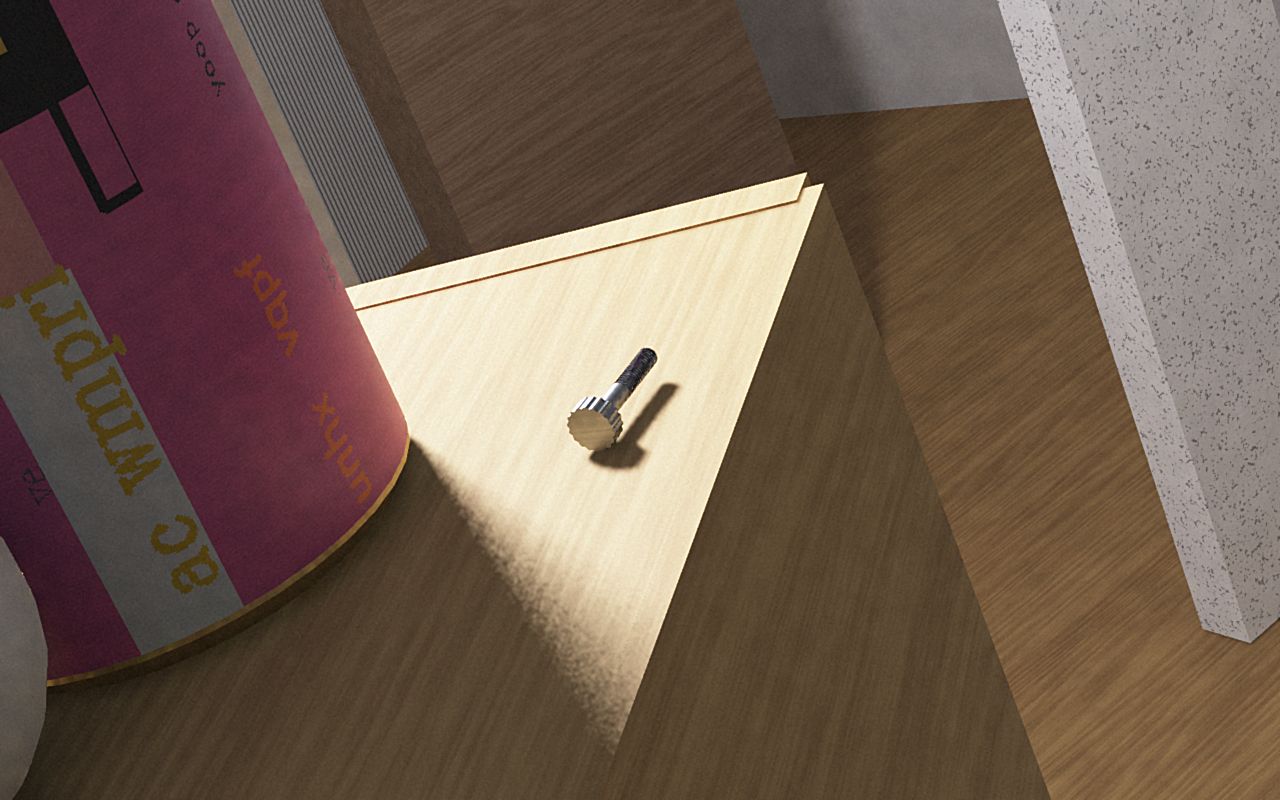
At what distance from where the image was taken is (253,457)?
1.107ft

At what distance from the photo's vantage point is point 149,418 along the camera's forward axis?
329 mm

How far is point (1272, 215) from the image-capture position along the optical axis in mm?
2566

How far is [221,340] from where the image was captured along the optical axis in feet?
1.091

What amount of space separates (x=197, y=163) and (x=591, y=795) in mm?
101

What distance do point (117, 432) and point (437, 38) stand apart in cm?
263.4

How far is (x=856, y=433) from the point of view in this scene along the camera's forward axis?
396mm

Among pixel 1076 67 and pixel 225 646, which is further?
pixel 1076 67

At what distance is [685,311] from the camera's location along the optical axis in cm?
38.4

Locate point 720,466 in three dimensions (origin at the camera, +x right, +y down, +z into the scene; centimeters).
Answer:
(1.0, 0.9, 33.8)

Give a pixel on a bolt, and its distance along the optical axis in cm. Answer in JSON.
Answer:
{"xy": [603, 413], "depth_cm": 35.0}

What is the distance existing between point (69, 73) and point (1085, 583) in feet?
8.585

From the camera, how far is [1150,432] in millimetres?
2581

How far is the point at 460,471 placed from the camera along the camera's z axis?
36.5 centimetres

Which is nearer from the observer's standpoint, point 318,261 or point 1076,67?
point 318,261

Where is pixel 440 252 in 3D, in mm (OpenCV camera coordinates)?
(-235, -174, 3064)

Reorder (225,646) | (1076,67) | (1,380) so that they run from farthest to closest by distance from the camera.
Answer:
1. (1076,67)
2. (225,646)
3. (1,380)

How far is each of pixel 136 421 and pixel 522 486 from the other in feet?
0.179
